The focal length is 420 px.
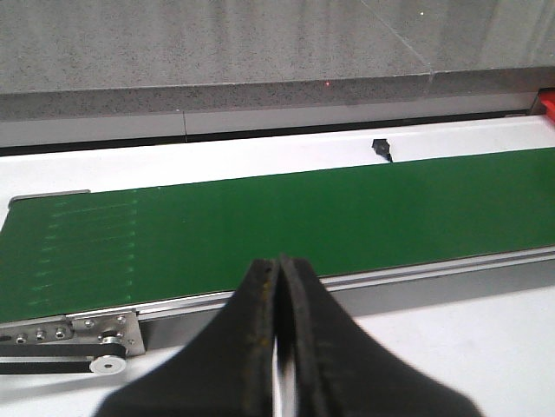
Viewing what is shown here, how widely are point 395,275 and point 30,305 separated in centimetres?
31.1

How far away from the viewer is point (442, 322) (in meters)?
0.43

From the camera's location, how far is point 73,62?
61.9cm

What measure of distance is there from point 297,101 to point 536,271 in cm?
37.1

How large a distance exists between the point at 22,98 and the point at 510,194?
605mm

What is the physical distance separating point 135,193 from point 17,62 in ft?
1.08

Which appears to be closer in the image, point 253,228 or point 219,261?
point 219,261

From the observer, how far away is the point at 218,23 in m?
0.76

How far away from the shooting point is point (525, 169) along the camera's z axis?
0.51 metres

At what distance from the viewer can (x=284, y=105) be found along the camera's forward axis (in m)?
0.63

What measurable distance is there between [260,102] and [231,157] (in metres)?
0.09

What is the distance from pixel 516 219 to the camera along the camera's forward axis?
1.449ft

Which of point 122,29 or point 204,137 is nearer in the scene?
point 204,137

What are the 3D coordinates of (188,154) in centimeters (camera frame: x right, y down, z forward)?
(-13.1, -5.1, 62.4)

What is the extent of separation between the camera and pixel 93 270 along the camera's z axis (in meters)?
0.38

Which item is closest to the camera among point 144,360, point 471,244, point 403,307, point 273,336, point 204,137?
point 273,336

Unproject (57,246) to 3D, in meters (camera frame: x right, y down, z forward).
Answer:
(-0.204, 0.053, 0.396)

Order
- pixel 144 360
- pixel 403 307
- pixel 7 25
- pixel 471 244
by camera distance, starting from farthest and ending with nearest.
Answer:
pixel 7 25, pixel 403 307, pixel 471 244, pixel 144 360

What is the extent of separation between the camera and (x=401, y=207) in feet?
1.47

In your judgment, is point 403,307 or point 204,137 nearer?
point 403,307

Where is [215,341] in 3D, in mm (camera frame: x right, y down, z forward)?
(-11, 27, 75)

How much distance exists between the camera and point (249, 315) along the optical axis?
0.279ft
